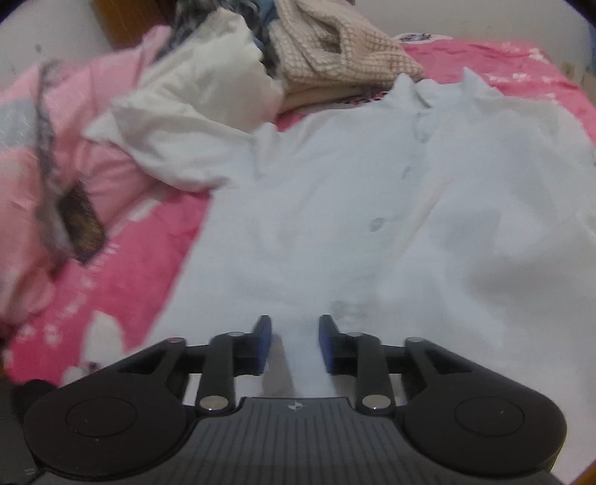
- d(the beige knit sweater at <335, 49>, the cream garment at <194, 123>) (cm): 24.9
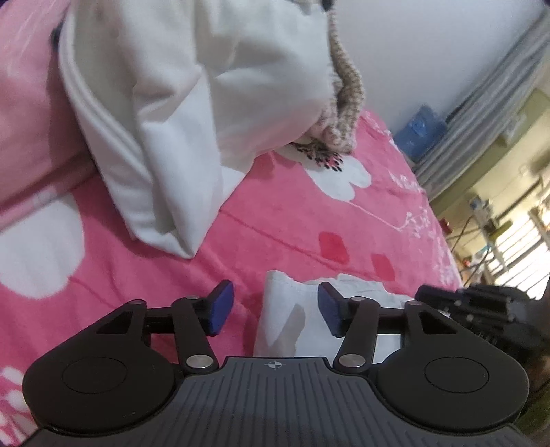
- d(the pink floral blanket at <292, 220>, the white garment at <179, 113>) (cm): 15.7
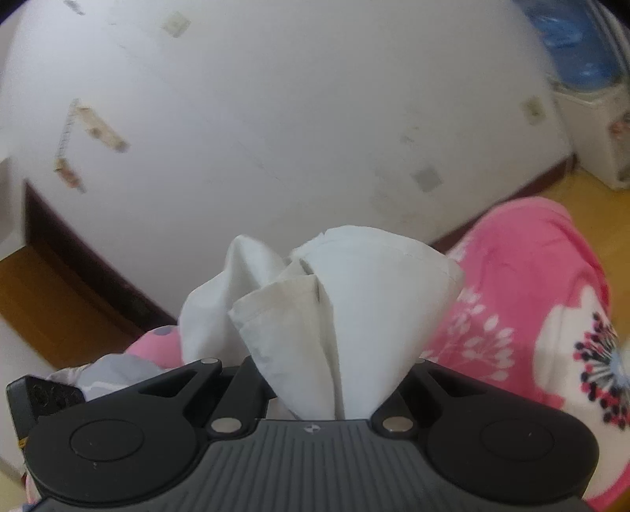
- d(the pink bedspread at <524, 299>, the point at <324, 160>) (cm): 91.6
